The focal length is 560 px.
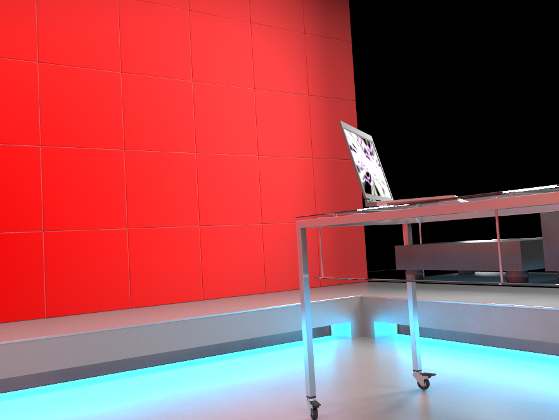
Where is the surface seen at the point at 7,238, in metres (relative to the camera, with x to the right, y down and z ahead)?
(-1.52, 0.16, 3.13)

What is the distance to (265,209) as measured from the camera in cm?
411

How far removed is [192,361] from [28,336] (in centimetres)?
86

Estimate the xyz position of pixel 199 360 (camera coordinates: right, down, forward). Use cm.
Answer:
(-43, 81, 303)

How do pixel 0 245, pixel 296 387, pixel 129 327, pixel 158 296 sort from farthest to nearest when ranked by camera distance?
pixel 158 296 > pixel 0 245 > pixel 129 327 > pixel 296 387

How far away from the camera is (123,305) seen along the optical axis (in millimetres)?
3466

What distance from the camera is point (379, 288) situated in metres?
3.94

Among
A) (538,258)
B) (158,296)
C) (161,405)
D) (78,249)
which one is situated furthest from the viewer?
(158,296)

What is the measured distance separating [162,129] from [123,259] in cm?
90

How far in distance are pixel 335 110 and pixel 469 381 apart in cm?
275

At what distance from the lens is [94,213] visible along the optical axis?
341cm

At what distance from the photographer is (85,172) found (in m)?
3.41

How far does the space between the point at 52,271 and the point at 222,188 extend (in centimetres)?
125

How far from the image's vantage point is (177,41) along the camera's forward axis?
12.6ft

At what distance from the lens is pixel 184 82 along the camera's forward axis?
3.83 m

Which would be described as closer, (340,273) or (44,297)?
(44,297)

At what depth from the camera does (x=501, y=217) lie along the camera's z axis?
11.8 ft

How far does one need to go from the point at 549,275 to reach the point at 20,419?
1.88 meters

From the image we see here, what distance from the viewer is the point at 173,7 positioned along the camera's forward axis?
383cm

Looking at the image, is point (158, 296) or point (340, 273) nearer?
point (158, 296)

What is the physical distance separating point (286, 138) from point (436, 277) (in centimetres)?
281

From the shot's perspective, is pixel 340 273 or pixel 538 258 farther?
pixel 340 273

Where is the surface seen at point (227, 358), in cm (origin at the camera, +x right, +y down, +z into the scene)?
(-28, 80, 302)
